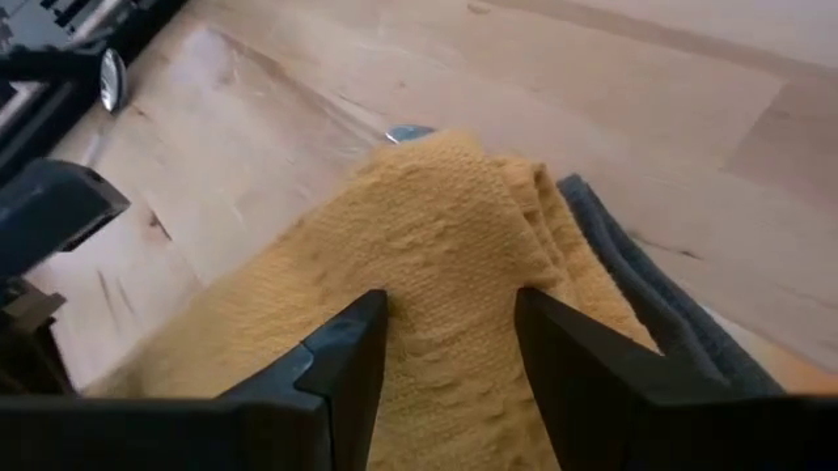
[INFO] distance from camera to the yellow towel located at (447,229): 11.7 cm
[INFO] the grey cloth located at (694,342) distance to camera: 12.9 cm
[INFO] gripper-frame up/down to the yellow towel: up 1.7 cm
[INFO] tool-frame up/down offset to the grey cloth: down 2.0 cm
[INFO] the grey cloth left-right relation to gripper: right
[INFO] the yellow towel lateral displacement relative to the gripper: left 0.3 cm
